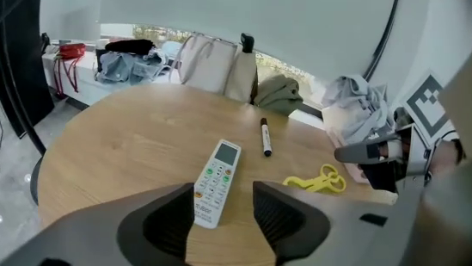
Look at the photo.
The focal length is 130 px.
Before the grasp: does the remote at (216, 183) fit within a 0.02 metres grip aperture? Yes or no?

No.

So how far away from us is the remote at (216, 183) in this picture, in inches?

About 6.5 inches.

